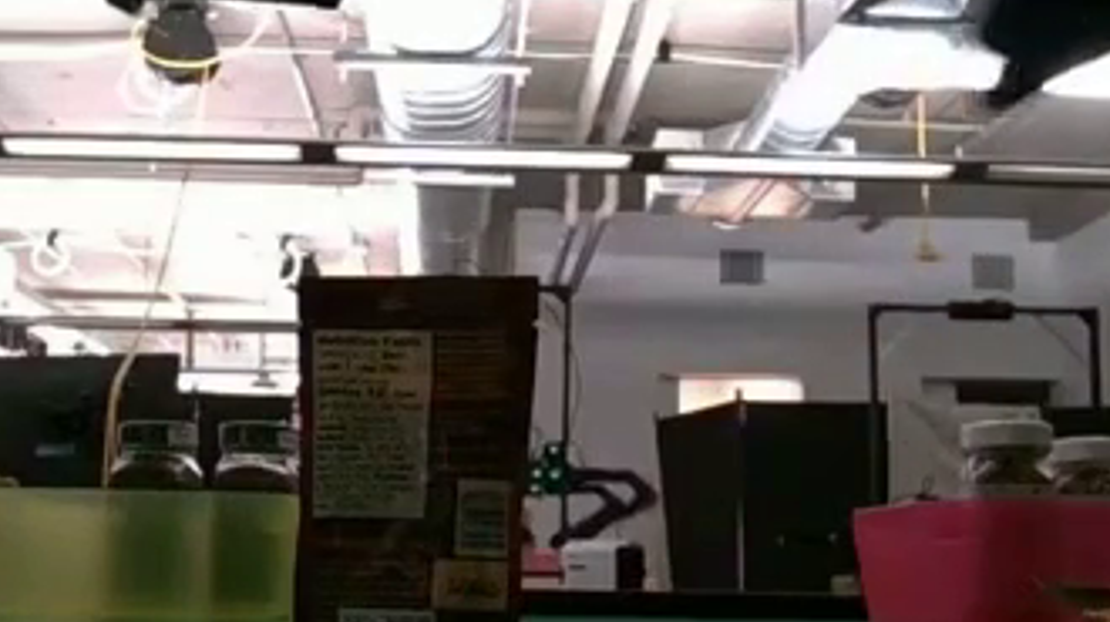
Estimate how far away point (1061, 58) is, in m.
0.376
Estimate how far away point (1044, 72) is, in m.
0.377
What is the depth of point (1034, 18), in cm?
32.6
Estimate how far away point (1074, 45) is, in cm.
37.5
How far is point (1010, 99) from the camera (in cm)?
38.0
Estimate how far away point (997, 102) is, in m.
0.382
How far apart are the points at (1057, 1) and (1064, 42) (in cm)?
6.4
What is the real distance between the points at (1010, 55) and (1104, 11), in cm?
3.2
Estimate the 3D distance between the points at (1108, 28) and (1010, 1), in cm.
7.1
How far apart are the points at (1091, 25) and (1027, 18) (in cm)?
6.9
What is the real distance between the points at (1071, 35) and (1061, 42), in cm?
0.4
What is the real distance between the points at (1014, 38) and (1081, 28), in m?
0.068
